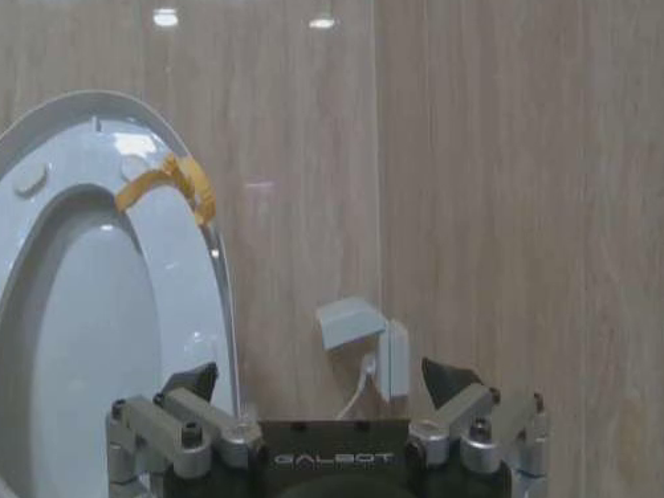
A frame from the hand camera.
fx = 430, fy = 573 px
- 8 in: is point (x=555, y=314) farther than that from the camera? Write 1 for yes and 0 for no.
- 1
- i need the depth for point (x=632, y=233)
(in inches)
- 13.3 in
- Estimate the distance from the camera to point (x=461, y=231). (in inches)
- 22.8 in
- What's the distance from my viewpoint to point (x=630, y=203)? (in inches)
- 13.3 in
